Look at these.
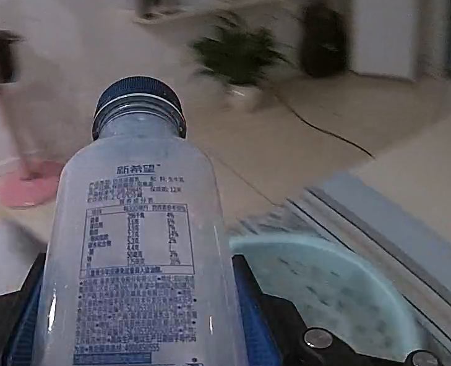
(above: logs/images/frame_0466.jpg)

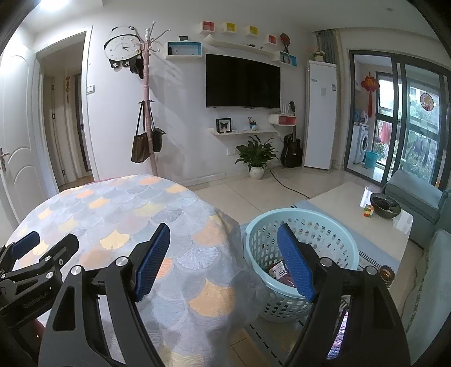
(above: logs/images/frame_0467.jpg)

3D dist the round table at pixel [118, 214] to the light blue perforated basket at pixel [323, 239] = 1.6 feet
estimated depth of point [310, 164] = 8.2 feet
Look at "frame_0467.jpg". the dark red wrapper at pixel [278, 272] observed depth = 1.3 feet
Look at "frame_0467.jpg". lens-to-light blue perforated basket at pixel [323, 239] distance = 1.3 feet
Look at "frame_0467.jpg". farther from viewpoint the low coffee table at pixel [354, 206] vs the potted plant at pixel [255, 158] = The potted plant
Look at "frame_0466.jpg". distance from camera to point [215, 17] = 6.5 feet
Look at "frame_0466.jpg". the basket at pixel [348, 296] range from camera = 1.3 feet
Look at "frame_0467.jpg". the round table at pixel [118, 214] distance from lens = 0.9 feet
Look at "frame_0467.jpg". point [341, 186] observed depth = 3.7 feet
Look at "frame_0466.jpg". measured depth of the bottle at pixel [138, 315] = 0.3 feet
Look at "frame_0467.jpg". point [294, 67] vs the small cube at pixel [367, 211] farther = Point [294, 67]
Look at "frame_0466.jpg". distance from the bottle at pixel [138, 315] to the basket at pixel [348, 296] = 1.2 feet
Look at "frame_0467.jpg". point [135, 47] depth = 3.7 feet
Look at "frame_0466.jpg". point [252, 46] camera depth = 6.0 feet
